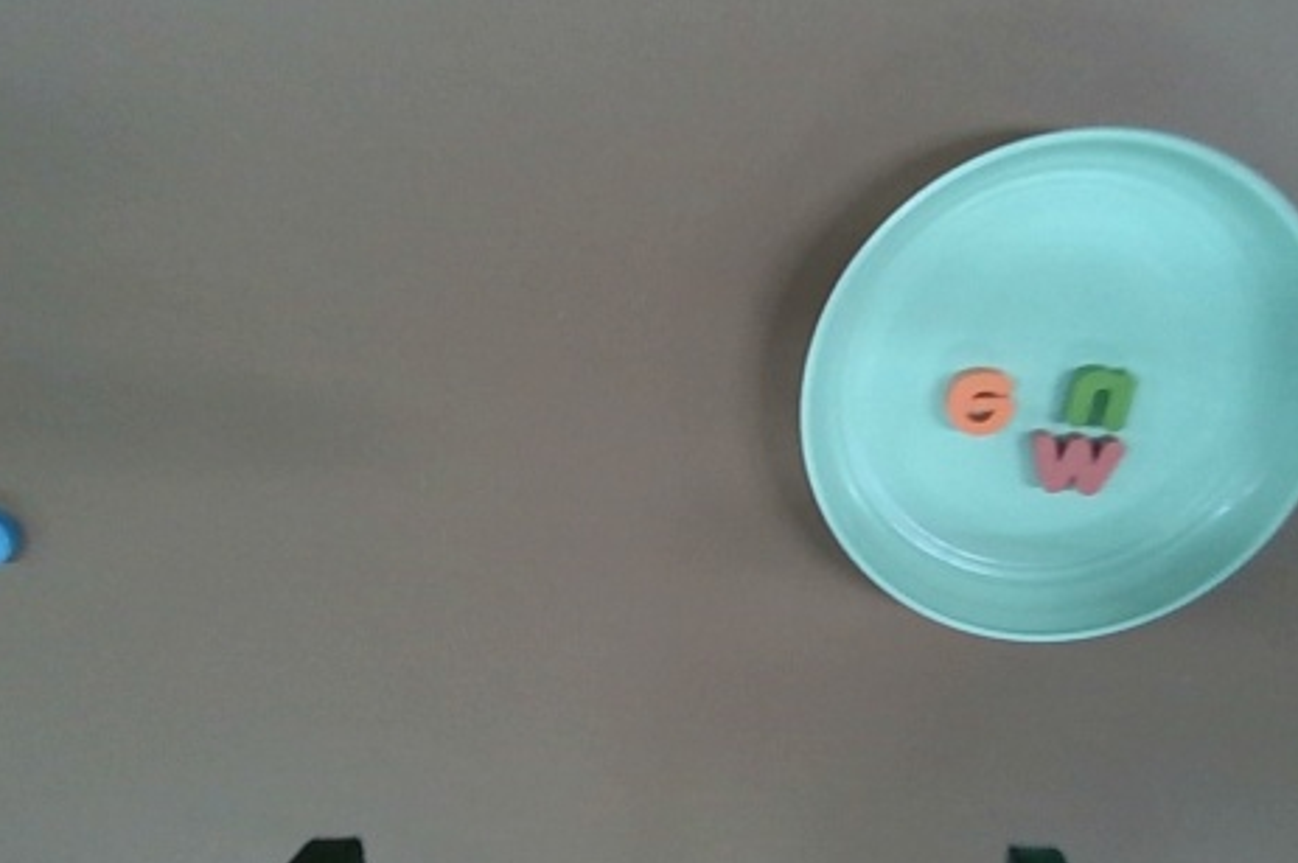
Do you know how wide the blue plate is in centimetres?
19.8
